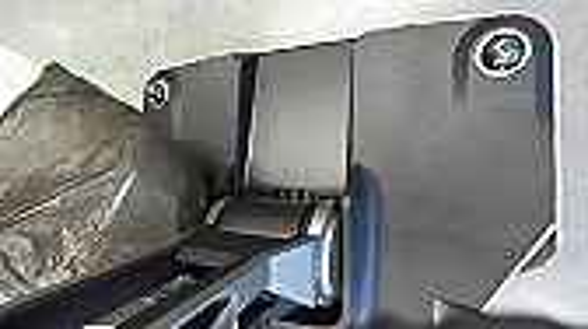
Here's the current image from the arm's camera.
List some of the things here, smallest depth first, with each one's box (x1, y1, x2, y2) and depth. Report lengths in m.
- dark brown plastic bag: [0, 63, 206, 304], 0.324 m
- black plastic panel: [354, 18, 556, 322], 0.377 m
- black plastic panel: [248, 42, 354, 196], 0.522 m

